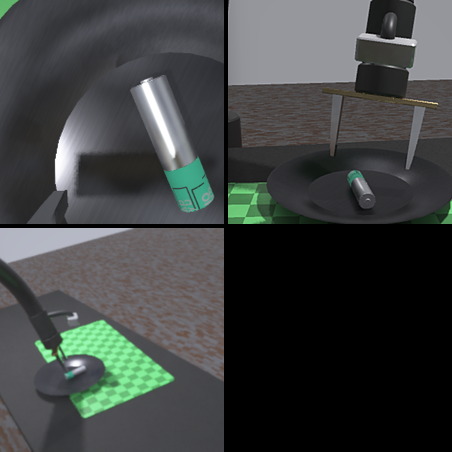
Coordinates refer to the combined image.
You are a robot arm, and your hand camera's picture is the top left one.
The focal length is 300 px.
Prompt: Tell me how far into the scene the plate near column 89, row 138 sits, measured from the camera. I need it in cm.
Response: 15.4 cm.

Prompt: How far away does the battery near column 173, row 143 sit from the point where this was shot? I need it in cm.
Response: 13.5 cm.

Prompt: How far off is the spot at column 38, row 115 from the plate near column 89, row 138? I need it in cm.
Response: 2.7 cm.

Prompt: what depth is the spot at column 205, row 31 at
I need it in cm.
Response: 14.5 cm.

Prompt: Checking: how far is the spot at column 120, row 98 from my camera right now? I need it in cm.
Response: 15.3 cm.

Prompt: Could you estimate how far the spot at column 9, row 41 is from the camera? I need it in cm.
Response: 13.9 cm.

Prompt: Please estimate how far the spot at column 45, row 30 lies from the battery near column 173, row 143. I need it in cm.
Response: 7.6 cm.

